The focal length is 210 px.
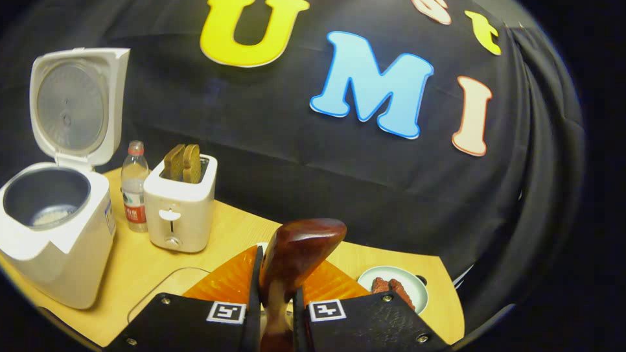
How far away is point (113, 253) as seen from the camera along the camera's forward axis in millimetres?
228

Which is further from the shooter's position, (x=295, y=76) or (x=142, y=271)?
(x=295, y=76)

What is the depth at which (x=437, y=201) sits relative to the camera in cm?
62.9

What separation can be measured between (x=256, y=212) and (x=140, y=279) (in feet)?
1.441

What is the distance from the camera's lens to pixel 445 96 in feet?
1.774

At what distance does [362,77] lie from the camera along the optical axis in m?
0.524

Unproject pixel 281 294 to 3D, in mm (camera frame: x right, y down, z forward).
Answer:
(-12, 66, 86)

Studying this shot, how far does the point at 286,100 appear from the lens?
0.537 meters

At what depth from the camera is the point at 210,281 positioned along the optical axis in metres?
0.086

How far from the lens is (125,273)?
210 millimetres

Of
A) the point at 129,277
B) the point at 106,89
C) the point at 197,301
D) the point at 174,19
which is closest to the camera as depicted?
the point at 197,301

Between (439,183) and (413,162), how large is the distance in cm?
14.0

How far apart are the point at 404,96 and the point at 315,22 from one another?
1.188ft

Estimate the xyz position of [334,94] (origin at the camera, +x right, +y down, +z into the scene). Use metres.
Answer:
(0.068, -0.251, 0.538)

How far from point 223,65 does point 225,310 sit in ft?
2.116

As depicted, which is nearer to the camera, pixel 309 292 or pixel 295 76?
pixel 309 292

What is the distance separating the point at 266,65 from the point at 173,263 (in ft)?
1.952

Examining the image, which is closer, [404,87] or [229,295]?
[229,295]

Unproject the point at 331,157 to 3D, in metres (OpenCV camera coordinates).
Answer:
(0.053, -0.059, 0.590)

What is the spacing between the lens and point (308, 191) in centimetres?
62.0

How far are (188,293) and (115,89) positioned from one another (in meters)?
0.312

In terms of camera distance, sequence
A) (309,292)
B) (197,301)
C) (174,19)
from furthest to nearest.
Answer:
(174,19) → (309,292) → (197,301)

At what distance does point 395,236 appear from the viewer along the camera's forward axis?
66.5 cm
